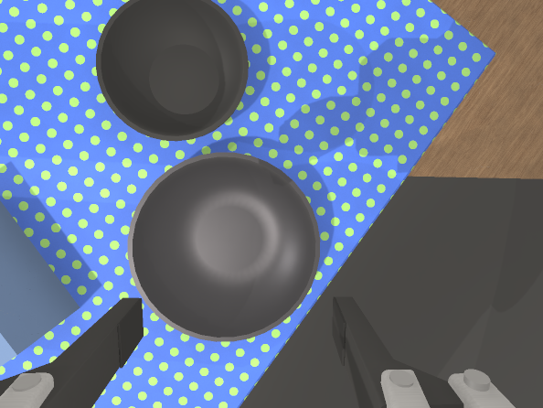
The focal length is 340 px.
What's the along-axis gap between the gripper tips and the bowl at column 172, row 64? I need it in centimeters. 14.8 centimeters
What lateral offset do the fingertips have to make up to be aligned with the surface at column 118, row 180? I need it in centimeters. left 10.0 centimeters
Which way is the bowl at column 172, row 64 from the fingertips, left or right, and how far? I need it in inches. left 2.3 inches
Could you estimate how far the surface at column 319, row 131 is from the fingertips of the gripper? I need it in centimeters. 17.2 centimeters
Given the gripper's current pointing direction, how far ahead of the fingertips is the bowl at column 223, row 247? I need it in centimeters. 13.8 centimeters
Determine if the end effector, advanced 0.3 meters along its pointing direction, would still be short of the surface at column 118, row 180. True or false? false
